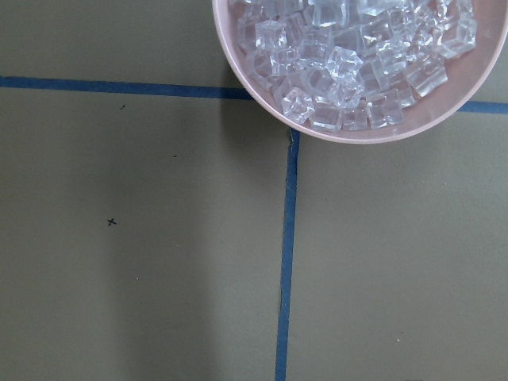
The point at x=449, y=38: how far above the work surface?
Approx. 6.0cm
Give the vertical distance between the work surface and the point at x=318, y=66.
Approx. 5.7cm
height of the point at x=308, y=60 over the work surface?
Approx. 5.7cm
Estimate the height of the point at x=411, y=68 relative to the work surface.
Approx. 5.6cm
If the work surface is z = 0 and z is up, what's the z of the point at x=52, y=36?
Approx. 0.0cm
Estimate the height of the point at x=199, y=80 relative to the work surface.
Approx. 0.0cm
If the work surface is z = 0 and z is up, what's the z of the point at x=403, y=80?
Approx. 5.5cm
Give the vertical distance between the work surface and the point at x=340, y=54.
Approx. 5.7cm
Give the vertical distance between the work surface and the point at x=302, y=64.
Approx. 5.7cm
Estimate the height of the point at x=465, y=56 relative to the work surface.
Approx. 6.5cm
